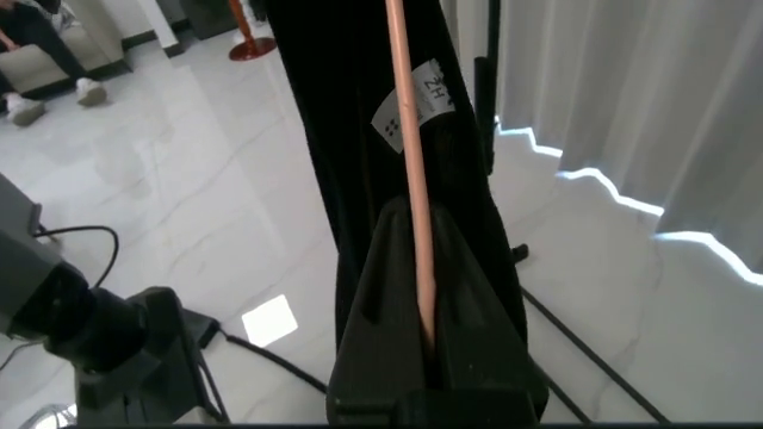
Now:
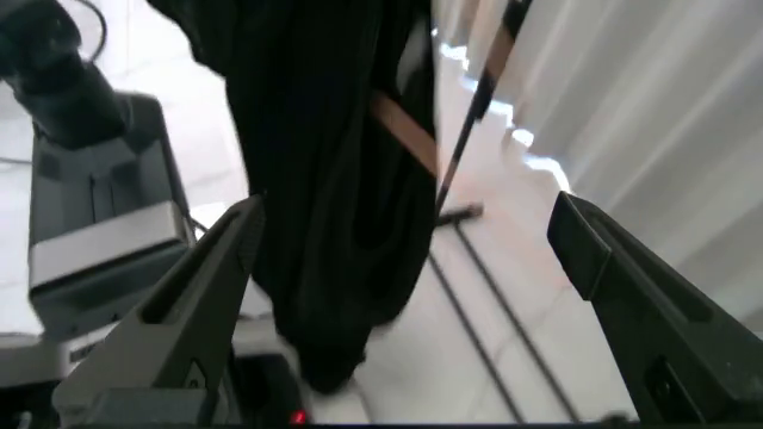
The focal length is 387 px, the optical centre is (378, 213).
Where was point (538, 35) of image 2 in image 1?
[527, 55]
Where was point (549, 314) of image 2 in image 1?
[642, 342]
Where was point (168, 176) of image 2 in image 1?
[192, 377]
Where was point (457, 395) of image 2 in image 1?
out of view
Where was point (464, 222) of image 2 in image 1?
[515, 265]
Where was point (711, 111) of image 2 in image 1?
[743, 78]
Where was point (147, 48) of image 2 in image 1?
[179, 187]
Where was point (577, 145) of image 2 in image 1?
[609, 148]
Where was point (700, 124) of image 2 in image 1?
[737, 94]
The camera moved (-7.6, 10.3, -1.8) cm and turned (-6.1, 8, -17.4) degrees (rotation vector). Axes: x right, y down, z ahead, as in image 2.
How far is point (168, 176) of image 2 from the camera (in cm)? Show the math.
Same point in image 1: (192, 377)
Lens distortion: small
Without the rotation = (192, 377) rotated by (6.1, -8, 17.4) degrees = (90, 269)
Shift in y = 269 - 176 = 93 px
Pixels from centre = 269 - 213 = 56 px
Depth = (focal length * move down - pixels from centre * move ahead) / shift = (387 * 10.3 - 56 * (-1.8)) / 93 = (3986.1 - (-100.8)) / 93 = 4086.9 / 93 = 43.9 cm
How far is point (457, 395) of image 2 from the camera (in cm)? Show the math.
Same point in image 1: out of view, so can't triangulate
Estimated depth: about 99.2 cm
